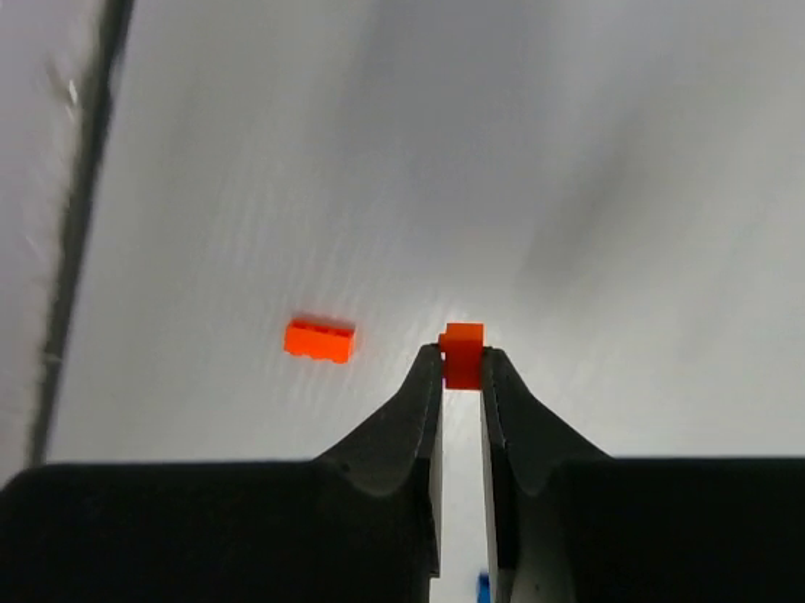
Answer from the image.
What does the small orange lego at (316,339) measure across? 1.4 centimeters
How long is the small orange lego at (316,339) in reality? 2.5 centimeters
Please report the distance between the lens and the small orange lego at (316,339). 20.9 centimeters
